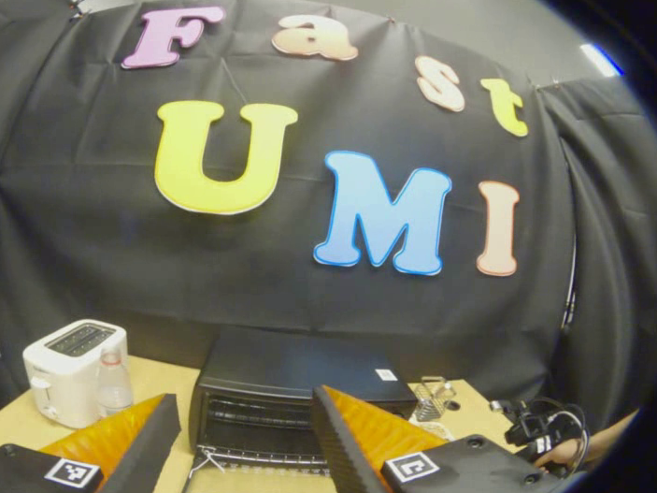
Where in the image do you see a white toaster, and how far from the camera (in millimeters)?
(69, 369), 294 millimeters

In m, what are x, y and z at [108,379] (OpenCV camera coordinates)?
(-0.312, 0.231, 0.314)

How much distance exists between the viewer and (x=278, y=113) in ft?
2.283

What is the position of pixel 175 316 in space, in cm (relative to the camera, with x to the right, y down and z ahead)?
(-37.2, 20.0, 64.8)

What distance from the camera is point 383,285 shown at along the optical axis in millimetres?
770

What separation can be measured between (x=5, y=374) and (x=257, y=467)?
93.0cm

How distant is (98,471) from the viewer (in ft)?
0.140

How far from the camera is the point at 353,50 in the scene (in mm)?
757

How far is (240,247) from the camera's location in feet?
2.230

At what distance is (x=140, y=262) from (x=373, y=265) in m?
0.586

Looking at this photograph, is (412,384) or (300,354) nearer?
(300,354)

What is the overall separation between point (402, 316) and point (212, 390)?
56.8cm

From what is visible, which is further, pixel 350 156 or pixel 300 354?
pixel 350 156

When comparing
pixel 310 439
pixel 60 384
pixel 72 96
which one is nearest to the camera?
pixel 60 384

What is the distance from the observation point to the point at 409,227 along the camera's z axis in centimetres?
78.7

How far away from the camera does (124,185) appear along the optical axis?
598mm

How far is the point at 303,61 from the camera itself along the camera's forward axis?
71.7 cm

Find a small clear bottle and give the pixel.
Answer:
(113, 384)

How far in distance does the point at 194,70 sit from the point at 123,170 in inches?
15.35

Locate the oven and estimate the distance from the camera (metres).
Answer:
(292, 387), 0.386 metres
